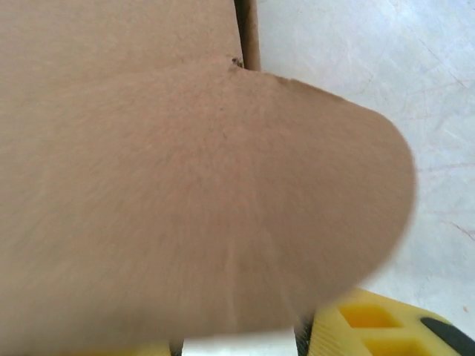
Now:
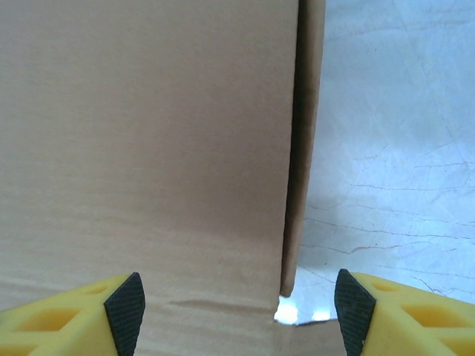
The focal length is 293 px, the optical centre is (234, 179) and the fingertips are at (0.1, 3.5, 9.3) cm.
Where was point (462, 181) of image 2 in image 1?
[461, 101]
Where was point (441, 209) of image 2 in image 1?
[448, 135]
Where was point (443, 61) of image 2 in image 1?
out of view
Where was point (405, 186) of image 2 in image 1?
[403, 116]
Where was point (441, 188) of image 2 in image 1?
[442, 112]
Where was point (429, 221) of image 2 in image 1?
[439, 150]
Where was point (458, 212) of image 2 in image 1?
[468, 134]
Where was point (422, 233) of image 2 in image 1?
[436, 166]
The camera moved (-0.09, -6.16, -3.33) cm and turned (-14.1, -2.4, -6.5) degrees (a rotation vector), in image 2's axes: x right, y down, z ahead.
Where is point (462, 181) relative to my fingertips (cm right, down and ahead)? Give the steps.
Same point in image 1: (461, 101)
Lens distortion: small
With the camera's turn undone = (461, 101) rotated by (14.1, 2.4, 6.5) degrees = (517, 44)
Shift in y = 44 - 181 = -137 px
Pixels from centre = 44 - 179 = -135 px
Depth = (focal length * move down - pixels from centre * move ahead) / shift = (293 * (-6.16) - (-135) * (-3.33)) / (-137) = (-1804.88 - 449.55) / (-137) = -2254.43 / (-137) = 16.5 cm
Right of the camera: about 13.1 cm
Down from the camera: about 0.1 cm
Offset = (right, down, depth) - fingertips = (13.1, 0.1, 16.5) - (0.1, 3.5, 9.3) = (13.0, -3.4, 7.2) cm
Between the fingers? no
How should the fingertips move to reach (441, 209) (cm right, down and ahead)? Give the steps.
Same point in image 1: (448, 135)
Lens distortion: small
With the camera's turn undone = (448, 135) rotated by (14.1, 2.4, 6.5) degrees = (490, 83)
Shift in y = 83 - 209 = -126 px
Pixels from centre = 83 - 179 = -96 px
Depth = (focal length * move down - pixels from centre * move ahead) / shift = (293 * (-6.16) - (-96) * (-3.33)) / (-126) = (-1804.88 - 319.68) / (-126) = -2124.56 / (-126) = 16.9 cm
Right of the camera: about 12.2 cm
Down from the camera: about 1.8 cm
Offset = (right, down, depth) - fingertips = (12.2, 1.8, 16.9) - (0.1, 3.5, 9.3) = (12.1, -1.7, 7.6) cm
Between the fingers? no
